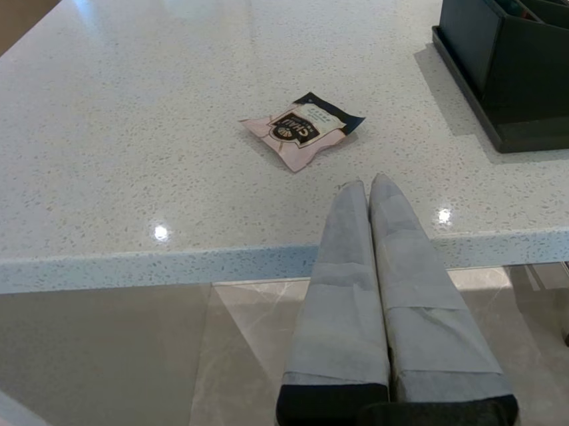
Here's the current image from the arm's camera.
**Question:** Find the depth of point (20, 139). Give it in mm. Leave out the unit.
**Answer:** 427

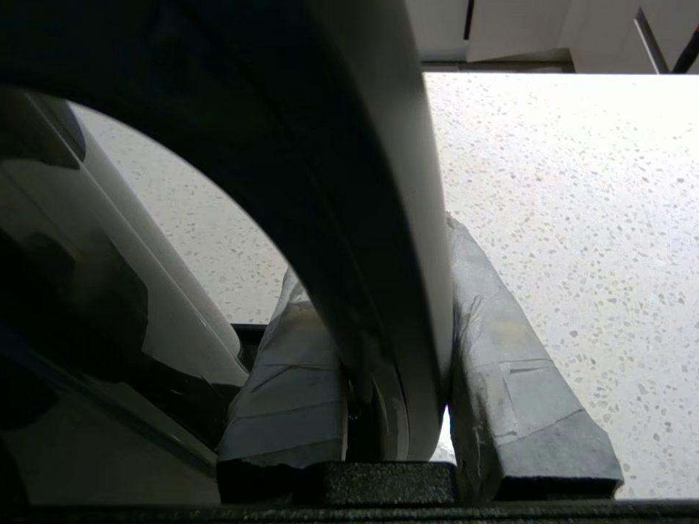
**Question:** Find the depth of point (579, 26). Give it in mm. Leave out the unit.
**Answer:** 1424

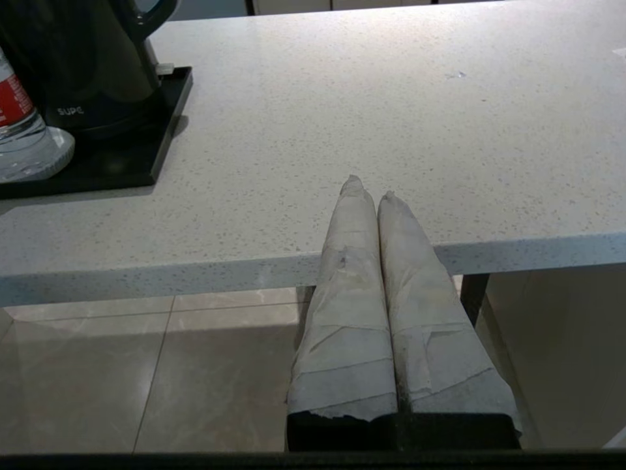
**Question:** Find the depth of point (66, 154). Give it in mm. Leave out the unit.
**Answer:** 425

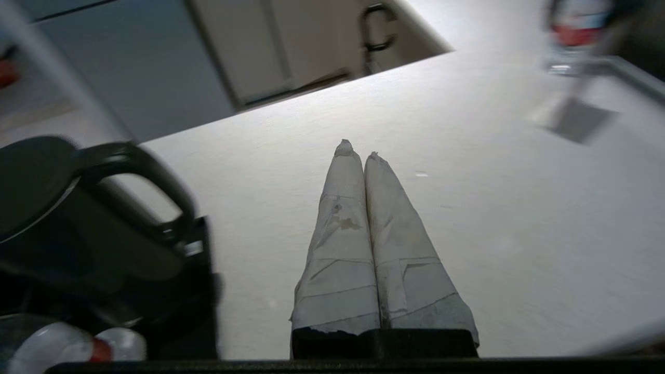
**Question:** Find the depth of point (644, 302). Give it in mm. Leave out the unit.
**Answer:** 373

